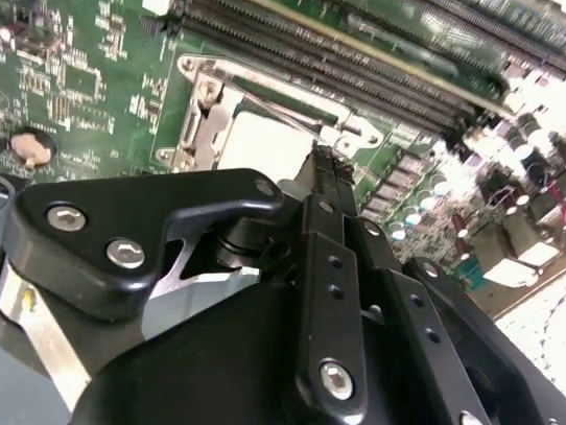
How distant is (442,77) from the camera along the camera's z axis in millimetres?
147

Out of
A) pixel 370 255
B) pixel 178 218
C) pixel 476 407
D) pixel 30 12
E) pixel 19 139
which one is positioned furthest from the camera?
pixel 19 139

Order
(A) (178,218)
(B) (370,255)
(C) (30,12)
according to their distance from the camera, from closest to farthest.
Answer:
(A) (178,218) < (B) (370,255) < (C) (30,12)

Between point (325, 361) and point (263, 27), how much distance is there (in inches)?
5.59

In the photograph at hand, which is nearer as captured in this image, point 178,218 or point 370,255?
point 178,218

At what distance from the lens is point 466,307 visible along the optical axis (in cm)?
10.6

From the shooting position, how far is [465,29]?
158 millimetres

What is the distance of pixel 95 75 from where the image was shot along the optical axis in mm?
191

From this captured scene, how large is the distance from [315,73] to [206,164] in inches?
2.90

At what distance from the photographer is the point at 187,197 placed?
9.4 cm

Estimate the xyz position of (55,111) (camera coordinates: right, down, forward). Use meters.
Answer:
(-0.114, -0.051, 0.207)

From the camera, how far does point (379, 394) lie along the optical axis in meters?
0.072

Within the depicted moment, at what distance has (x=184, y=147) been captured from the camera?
211 mm

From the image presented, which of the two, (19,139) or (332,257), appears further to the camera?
(19,139)

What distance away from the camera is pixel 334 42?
16.9cm

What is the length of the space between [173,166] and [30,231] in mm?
156

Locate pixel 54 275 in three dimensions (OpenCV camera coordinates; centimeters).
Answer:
(-3.8, 1.0, 6.9)

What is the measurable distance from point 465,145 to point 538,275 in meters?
0.092

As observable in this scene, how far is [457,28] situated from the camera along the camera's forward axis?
0.530 feet

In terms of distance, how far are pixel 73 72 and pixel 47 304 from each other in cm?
15.7

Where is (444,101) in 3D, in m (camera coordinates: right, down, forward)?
(0.073, -0.050, 0.185)

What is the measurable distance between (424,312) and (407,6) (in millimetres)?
126
